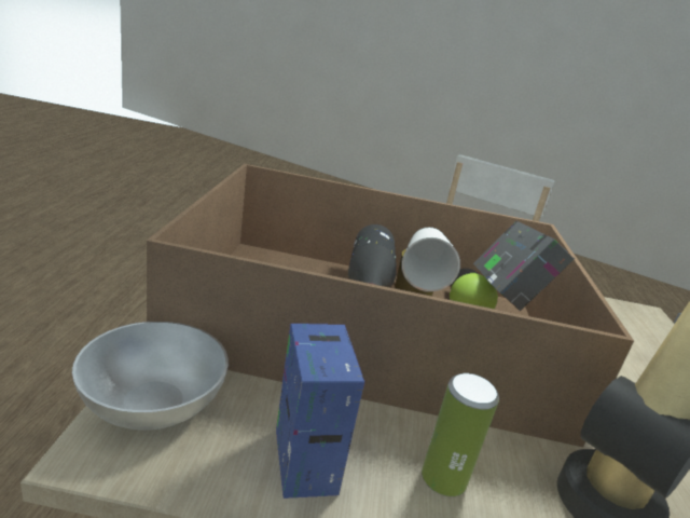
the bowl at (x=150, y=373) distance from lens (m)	0.662
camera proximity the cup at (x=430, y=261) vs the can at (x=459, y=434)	can
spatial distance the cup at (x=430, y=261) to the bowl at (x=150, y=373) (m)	0.481
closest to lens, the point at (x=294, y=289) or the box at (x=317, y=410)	box at (x=317, y=410)
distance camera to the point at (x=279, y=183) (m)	1.001
